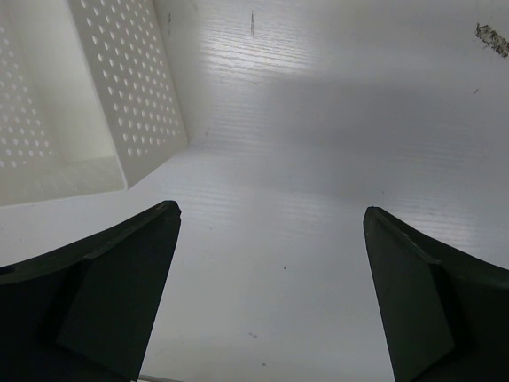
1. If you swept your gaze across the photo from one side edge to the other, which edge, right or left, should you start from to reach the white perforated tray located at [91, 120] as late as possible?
right
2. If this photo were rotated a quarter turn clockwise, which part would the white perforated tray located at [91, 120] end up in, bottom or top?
top
